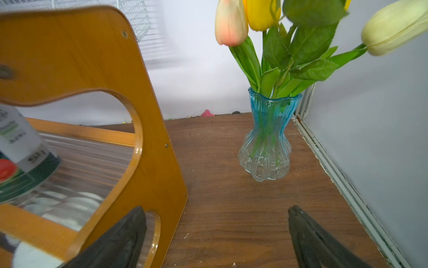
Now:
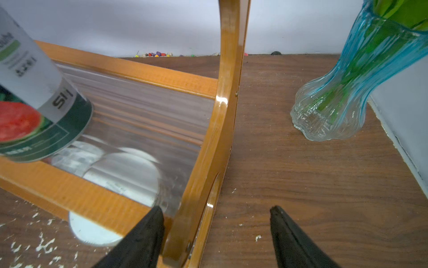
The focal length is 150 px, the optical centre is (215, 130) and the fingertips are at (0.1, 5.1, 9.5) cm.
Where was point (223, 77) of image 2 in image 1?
[138, 132]
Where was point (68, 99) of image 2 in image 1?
[41, 156]
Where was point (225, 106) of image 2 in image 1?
[140, 153]
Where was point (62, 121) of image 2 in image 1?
[32, 171]
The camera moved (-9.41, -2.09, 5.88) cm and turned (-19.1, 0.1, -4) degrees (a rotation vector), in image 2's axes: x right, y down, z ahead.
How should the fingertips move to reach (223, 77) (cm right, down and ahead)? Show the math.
In image 1: (138, 132)
Lens distortion: small
Without the rotation = (138, 132) rotated by (19.1, -0.1, 4) degrees = (135, 74)
Disparity in x = 135 - 223 = -88 px
Pixels from centre = 135 - 215 = -80 px
Depth = (focal length * move right - pixels from centre * move ahead) / disparity = (150 * (-9.41) - (-80) * 5.88) / (-88) = (-1411.5 - (-470.4)) / (-88) = -941.1 / (-88) = 10.7 cm
Right of the camera ≈ 0.6 cm
Down from the camera ≈ -3.5 cm
Offset = (right, down, depth) - fingertips = (0.6, -3.5, 10.7) - (0.1, 5.1, 9.5) = (0.5, -8.6, 1.2) cm
Between the fingers? no
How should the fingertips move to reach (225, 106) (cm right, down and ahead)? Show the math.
In image 1: (140, 153)
Lens distortion: small
Without the rotation = (140, 153) rotated by (19.1, -0.1, 4) degrees = (139, 97)
Disparity in x = 139 - 225 = -86 px
Pixels from centre = 139 - 215 = -76 px
Depth = (focal length * move right - pixels from centre * move ahead) / disparity = (150 * (-9.41) - (-76) * 5.88) / (-86) = (-1411.5 - (-446.88)) / (-86) = -964.62 / (-86) = 11.2 cm
Right of the camera ≈ 0.8 cm
Down from the camera ≈ -1.6 cm
Offset = (right, down, depth) - fingertips = (0.8, -1.6, 11.2) - (0.1, 5.1, 9.5) = (0.7, -6.7, 1.7) cm
Between the fingers? no
